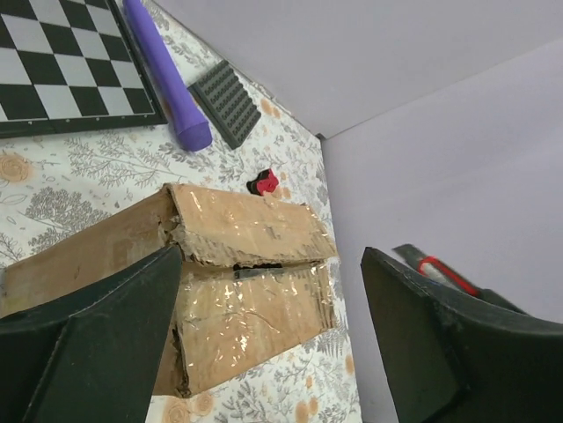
how much deeper in the frame is the spot at pixel <363, 382> than the spot at pixel <479, 407> Answer: 71.7cm
how much deeper in the frame is the spot at pixel <235, 170> than the spot at pixel <434, 349> Answer: 52.2cm
Find the distance between the spot at pixel <527, 13> and the camera. Answer: 67.9cm
Which one's nearer, the spot at pixel <519, 68> or the spot at pixel <83, 18>? Answer: the spot at pixel <83, 18>
